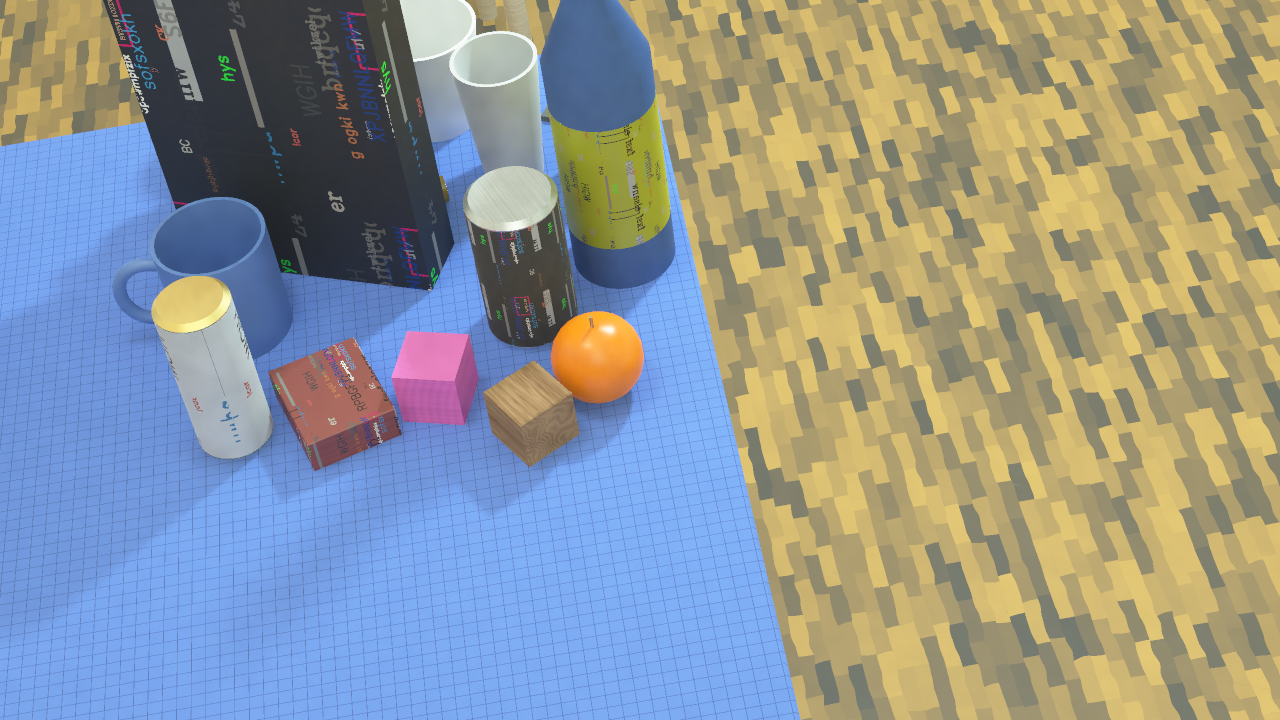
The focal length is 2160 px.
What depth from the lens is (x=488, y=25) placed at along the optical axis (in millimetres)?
3201

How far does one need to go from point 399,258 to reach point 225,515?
0.781 ft

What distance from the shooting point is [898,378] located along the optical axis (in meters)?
2.627

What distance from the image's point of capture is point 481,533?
143.5cm

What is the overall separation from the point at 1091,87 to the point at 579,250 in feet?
5.139

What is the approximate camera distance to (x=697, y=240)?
283.3cm

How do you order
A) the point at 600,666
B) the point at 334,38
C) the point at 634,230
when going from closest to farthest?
the point at 600,666, the point at 334,38, the point at 634,230

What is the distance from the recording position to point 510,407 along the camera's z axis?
57.15 inches

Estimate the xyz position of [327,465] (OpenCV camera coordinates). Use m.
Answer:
(-0.215, 0.073, 1.490)

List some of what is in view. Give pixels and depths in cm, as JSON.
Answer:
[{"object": "mug", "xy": [215, 247], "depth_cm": 159.2}, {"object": "block", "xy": [531, 413], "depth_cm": 144.6}]

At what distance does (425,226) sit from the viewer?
1571 mm

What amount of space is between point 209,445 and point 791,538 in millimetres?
1096

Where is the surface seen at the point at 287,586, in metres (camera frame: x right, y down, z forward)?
(-0.232, 0.149, 1.421)

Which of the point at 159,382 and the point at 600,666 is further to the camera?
the point at 159,382

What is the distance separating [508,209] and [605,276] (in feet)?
0.426

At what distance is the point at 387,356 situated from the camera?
61.37 inches

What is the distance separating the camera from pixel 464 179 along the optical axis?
1685 mm
